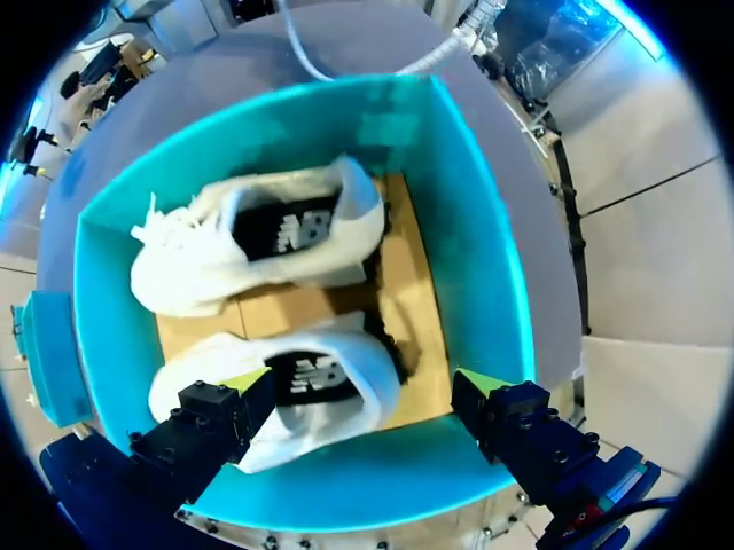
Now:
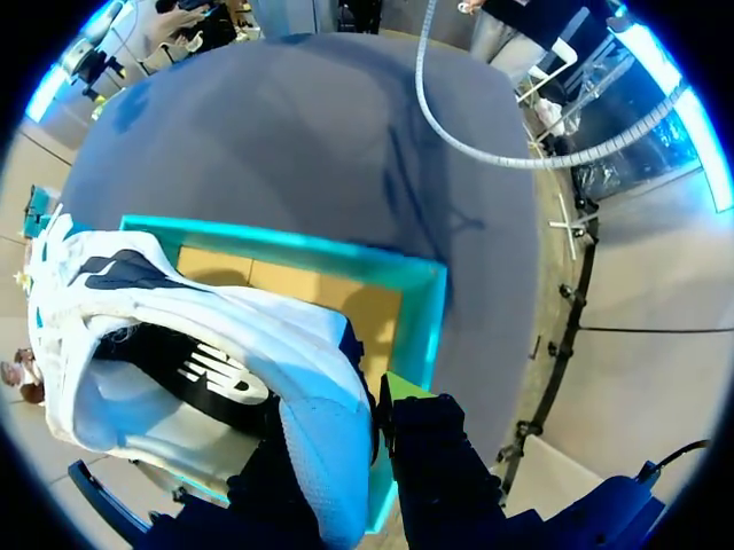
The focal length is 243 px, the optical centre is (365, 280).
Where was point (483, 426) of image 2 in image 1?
[555, 301]
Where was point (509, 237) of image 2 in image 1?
[479, 107]
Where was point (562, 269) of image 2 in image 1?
[540, 170]
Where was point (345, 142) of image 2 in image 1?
[286, 83]
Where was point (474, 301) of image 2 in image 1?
hidden
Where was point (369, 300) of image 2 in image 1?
hidden
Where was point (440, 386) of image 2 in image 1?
hidden
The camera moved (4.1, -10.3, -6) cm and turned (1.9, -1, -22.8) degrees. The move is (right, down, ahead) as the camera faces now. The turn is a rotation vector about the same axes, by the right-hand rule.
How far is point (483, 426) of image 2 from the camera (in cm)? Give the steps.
Same point in image 1: (555, 301)
Lens distortion: too large to triangulate
Estimated depth ≈ 31.2 cm
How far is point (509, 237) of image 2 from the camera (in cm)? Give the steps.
Same point in image 1: (479, 107)
Lens distortion: too large to triangulate
Estimated depth ≈ 34.5 cm
